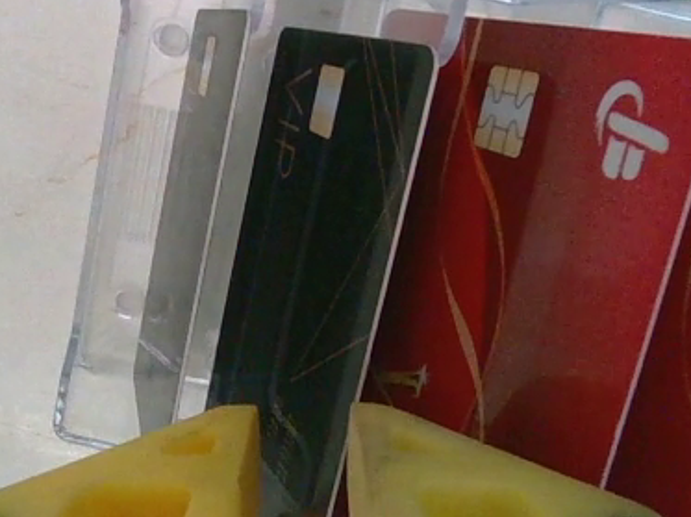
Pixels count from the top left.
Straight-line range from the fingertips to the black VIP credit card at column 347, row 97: two inches.
